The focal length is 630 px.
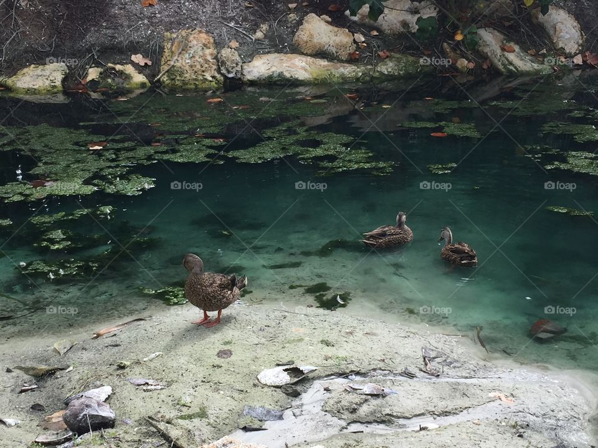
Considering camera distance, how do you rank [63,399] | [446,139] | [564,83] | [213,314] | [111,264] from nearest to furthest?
1. [63,399]
2. [213,314]
3. [111,264]
4. [446,139]
5. [564,83]

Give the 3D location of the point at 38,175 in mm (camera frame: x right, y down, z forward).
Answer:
(-3559, -667, 8539)

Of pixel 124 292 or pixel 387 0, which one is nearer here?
pixel 124 292

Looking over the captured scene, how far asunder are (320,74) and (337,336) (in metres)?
9.67

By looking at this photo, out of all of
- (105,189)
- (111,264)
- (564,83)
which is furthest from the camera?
(564,83)

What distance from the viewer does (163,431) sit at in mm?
3555

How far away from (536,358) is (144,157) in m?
6.36

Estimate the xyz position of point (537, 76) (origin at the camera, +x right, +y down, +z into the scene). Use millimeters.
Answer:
(5466, -3394, 14352)

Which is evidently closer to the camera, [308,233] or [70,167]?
[308,233]

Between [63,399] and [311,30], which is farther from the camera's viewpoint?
[311,30]

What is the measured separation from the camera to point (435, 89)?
43.3 feet

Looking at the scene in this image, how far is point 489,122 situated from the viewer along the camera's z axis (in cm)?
1078

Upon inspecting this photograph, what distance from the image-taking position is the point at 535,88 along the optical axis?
13.1 meters

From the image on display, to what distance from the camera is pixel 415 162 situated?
29.2 feet

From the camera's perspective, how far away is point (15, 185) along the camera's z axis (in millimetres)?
8219

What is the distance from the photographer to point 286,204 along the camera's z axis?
7.72 m

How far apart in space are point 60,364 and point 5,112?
8.48m

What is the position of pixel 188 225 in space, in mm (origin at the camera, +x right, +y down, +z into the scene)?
(-1284, 18, 7262)

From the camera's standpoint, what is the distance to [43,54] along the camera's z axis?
13.5m

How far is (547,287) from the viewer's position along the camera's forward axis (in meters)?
5.75

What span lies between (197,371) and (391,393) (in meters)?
1.31

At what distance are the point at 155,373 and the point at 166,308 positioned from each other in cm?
131

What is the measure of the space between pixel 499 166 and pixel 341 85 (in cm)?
559
